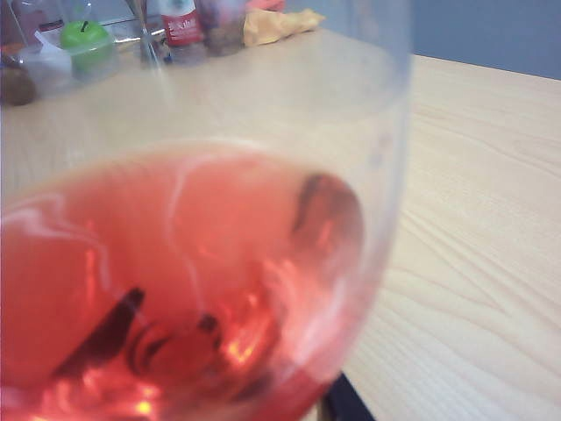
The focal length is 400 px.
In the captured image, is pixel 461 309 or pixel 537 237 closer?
pixel 461 309

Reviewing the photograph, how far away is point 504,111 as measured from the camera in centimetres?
42.9

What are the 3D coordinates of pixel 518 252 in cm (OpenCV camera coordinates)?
(14.2, 2.6, 24.4)

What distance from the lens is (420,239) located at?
0.27 metres

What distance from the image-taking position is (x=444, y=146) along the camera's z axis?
0.38 metres

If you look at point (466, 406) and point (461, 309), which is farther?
point (461, 309)

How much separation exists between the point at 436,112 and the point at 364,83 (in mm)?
168

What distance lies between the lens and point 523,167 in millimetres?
328

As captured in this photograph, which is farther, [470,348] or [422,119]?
[422,119]

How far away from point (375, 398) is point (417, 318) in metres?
0.05

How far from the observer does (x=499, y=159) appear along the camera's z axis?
0.34 m

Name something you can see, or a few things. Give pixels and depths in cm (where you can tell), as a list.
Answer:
- green apple [85,39]: 67.1 cm
- bottle [181,27]

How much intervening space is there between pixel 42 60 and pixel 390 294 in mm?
703

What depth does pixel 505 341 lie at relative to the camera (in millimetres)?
194

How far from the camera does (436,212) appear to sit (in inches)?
11.43

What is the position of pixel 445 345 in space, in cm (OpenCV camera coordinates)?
(7.9, 6.7, 19.6)

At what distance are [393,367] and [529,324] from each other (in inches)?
2.90

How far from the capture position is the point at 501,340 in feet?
0.64
